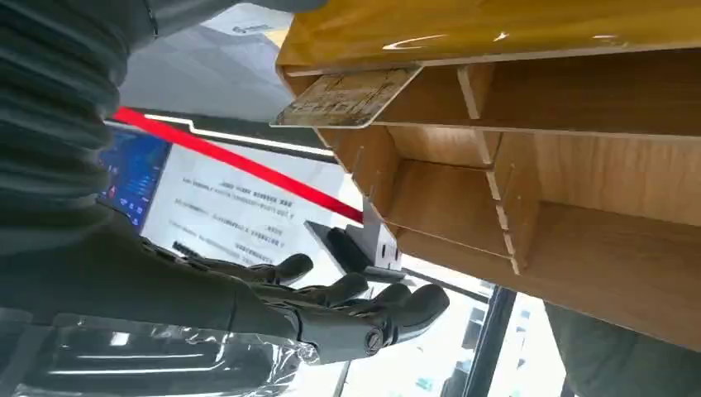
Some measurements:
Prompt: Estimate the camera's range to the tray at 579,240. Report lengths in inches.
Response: 8.3 inches

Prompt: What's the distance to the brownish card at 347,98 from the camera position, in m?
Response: 0.135 meters

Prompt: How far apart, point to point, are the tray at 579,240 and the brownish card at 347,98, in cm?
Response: 16.7 centimeters

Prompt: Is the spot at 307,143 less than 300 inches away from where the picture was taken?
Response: Yes

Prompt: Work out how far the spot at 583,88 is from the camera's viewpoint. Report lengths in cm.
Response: 12.2 centimeters

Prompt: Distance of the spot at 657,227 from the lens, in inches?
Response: 7.5 inches

